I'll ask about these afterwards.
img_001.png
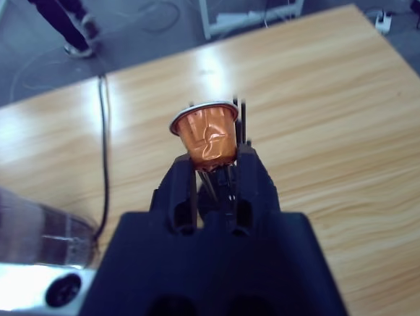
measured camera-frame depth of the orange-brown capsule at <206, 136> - 11.3 centimeters
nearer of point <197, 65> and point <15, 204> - point <15, 204>
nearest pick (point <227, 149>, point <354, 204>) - point <227, 149>
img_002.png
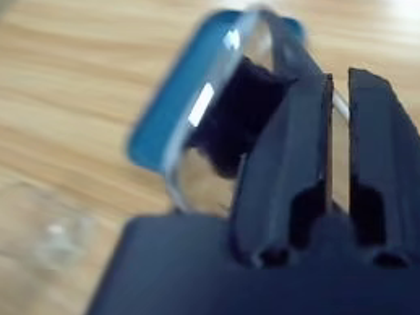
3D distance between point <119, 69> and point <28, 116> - 14.8 centimeters
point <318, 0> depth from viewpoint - 59.3 centimeters
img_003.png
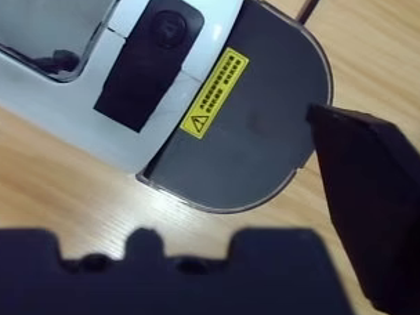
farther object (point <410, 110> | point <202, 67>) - point <410, 110>
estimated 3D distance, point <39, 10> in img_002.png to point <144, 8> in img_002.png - 23.3 centimeters
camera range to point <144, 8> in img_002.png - 75.8 centimeters
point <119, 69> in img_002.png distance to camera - 72.0 centimeters
